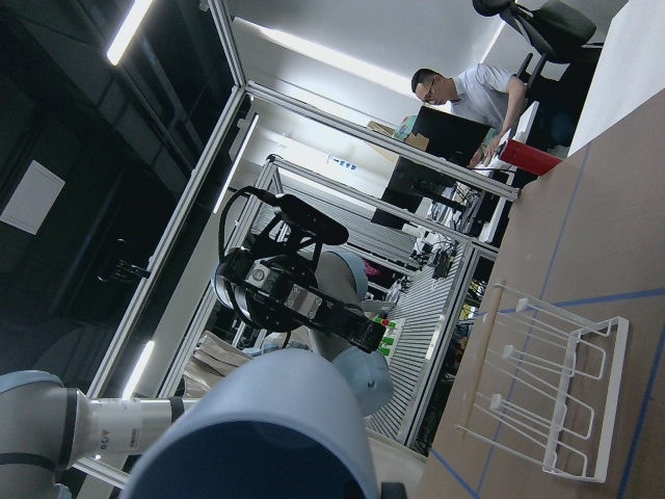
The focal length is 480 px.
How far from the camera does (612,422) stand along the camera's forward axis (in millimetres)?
599

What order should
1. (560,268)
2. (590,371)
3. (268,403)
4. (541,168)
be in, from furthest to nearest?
(541,168), (560,268), (590,371), (268,403)

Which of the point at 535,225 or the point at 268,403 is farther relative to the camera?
the point at 535,225

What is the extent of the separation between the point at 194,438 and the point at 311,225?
0.299 metres

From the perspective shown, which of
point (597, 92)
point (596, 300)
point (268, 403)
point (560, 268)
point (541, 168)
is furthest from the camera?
point (597, 92)

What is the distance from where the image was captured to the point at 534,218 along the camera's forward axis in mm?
1146

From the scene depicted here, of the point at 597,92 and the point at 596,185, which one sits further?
the point at 597,92

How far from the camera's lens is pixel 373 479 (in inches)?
5.16

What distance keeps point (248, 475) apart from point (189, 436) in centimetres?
4.5

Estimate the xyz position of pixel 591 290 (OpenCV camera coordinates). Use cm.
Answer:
(42.8, 7.1, 79.1)

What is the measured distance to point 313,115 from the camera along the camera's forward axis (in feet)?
5.200

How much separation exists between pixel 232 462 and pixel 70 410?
0.559 meters

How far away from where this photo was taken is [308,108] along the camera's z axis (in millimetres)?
1585

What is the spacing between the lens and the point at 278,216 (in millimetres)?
469

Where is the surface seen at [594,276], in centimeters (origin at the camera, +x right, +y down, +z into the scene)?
(43.7, 4.7, 79.9)

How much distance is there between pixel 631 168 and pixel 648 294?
293 mm

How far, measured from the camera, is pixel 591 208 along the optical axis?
90.9cm

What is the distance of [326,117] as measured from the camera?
5.163 ft

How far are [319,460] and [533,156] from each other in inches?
47.46

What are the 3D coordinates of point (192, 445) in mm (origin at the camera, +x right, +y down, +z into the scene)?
(-50, 71, 172)

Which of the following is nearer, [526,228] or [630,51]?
[526,228]

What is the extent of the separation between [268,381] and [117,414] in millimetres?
655

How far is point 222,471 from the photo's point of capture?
0.189 metres
